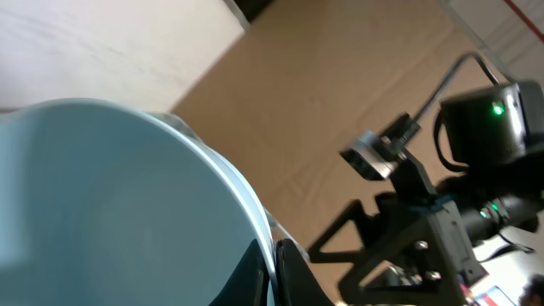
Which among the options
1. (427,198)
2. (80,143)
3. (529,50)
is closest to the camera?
(80,143)

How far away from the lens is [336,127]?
2.660 feet

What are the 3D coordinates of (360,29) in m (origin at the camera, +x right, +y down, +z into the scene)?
(0.239, -0.335, 0.754)

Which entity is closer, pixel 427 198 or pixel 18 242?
pixel 18 242

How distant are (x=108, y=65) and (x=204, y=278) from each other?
1.716 ft

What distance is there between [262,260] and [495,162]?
243 millimetres

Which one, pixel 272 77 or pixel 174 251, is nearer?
pixel 174 251

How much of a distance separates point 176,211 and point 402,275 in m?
0.158

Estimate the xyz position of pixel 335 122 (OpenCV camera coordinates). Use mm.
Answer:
(183, -88, 809)

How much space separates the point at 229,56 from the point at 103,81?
1.271ft

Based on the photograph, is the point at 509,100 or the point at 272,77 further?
the point at 272,77

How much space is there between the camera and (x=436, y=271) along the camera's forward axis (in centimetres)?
17.9

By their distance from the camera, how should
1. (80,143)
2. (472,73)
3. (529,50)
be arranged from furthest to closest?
(529,50) > (472,73) > (80,143)

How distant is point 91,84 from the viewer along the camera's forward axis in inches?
20.44

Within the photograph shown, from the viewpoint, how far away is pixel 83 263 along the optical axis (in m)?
0.129

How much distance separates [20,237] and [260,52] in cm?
77.5

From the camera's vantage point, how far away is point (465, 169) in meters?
0.250

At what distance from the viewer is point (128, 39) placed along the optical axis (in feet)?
1.654

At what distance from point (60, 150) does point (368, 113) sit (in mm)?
777

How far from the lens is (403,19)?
73.0 cm

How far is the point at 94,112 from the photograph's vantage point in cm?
9.6

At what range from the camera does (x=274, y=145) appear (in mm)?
849

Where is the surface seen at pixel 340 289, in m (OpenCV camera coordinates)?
(0.046, 0.091, 0.184)
